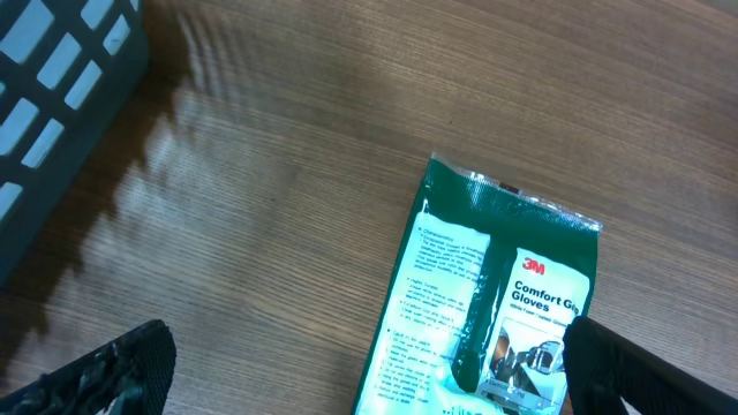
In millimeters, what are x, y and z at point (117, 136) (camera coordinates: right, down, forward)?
(-168, -48, 246)

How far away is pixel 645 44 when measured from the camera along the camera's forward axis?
0.322 meters

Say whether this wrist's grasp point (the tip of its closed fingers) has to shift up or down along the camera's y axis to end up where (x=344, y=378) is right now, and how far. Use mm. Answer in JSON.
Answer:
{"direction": "down", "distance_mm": 72}

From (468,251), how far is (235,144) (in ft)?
0.563

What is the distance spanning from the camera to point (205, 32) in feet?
0.887

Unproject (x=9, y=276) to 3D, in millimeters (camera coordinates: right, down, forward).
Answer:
(-214, 40, 219)

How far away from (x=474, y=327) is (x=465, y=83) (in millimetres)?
181

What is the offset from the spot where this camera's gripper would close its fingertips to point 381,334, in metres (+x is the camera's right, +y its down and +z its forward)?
(0.007, 0.042, 0.129)

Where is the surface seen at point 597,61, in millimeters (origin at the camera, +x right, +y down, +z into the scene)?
(190, -123, 311)

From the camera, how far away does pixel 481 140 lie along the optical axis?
0.921 feet

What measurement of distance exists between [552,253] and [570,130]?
0.343 ft

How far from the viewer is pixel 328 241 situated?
0.816 ft

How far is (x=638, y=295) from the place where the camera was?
270 millimetres

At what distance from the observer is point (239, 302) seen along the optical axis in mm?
233

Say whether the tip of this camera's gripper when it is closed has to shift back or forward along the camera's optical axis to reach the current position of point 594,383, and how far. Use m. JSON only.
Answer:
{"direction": "back", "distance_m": 0.018}

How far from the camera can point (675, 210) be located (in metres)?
0.290

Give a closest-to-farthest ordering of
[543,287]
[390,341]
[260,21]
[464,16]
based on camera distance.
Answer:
[390,341], [543,287], [260,21], [464,16]

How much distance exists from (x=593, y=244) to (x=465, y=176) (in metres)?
0.106

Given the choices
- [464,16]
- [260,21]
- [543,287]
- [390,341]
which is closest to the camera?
[390,341]

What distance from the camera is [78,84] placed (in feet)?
0.646

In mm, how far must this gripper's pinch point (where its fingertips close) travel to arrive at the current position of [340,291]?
150

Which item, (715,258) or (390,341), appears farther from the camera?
(715,258)

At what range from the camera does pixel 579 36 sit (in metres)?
0.314

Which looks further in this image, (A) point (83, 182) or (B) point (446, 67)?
(B) point (446, 67)

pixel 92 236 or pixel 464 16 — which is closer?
pixel 92 236

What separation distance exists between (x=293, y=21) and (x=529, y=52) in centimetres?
19.0

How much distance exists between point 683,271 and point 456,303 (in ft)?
0.618
